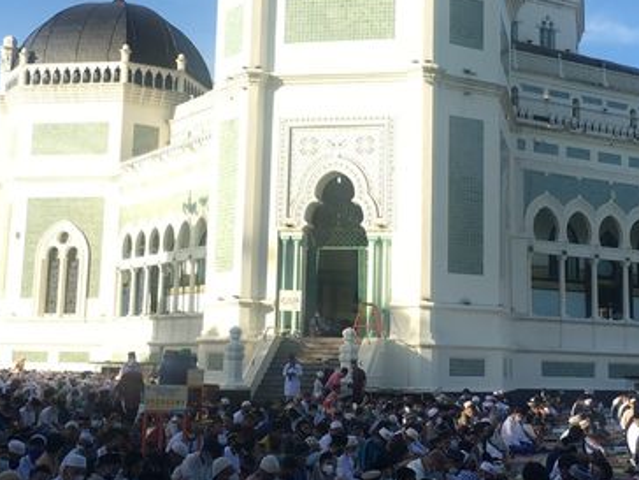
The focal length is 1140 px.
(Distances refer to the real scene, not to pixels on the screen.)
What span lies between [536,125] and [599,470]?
17875 mm

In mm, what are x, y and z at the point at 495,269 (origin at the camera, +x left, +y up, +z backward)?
(-3962, -665, -25675)

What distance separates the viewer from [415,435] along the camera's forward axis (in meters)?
14.8

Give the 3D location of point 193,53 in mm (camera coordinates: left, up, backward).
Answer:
(4390, 6509, -39788)

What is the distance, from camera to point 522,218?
2917 cm

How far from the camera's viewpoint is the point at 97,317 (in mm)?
35703

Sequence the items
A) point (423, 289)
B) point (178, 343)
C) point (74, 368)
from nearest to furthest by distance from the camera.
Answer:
point (423, 289) < point (178, 343) < point (74, 368)

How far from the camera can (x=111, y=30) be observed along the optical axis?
3748 cm

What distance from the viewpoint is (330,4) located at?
25.8 meters

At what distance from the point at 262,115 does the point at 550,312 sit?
945cm

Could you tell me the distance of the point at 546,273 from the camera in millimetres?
29991

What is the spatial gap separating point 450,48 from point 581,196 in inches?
274

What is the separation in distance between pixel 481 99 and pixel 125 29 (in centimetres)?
1585

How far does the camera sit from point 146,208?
34.0 metres

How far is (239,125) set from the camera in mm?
25848

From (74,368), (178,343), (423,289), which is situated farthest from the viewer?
(74,368)

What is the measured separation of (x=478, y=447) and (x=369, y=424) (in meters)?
1.57

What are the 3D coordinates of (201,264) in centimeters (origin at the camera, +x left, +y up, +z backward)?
(315, -64, -3062)

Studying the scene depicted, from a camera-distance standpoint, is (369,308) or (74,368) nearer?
(369,308)

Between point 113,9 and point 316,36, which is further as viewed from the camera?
point 113,9

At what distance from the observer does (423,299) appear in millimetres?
24507

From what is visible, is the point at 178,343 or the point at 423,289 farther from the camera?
the point at 178,343

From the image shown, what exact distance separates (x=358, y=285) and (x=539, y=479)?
58.2 ft
